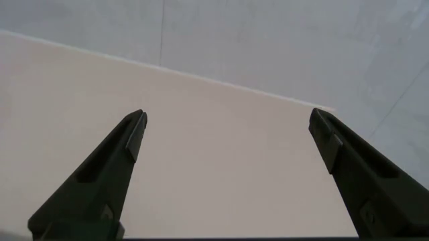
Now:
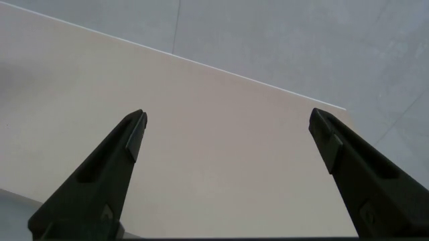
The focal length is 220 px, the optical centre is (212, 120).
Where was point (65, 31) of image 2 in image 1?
[50, 53]
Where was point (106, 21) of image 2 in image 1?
[91, 39]
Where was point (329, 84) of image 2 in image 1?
[317, 83]
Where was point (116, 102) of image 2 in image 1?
[106, 122]
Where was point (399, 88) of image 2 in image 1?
[385, 82]
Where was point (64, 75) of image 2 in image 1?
[51, 99]
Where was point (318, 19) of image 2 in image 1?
[300, 22]
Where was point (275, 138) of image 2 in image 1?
[267, 145]
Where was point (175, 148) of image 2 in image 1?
[167, 165]
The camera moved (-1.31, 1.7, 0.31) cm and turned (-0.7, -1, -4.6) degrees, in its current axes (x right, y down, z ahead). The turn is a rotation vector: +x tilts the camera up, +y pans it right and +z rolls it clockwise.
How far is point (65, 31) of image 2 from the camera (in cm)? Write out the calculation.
In image 1: (50, 53)
Lens distortion: small
Corrected for the turn = (50, 53) rotated by (0.7, 1, 4.6) degrees = (61, 38)
Shift in y = 38 - 31 = 7 px, too small to triangulate
Depth by eye ≈ 55.3 cm
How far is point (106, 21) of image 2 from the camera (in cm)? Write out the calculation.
In image 1: (91, 39)
Lens distortion: small
Corrected for the turn = (91, 39) rotated by (0.7, 1, 4.6) degrees = (102, 27)
Shift in y = 27 - 21 = 6 px, too small to triangulate
Depth by eye ≈ 63.7 cm
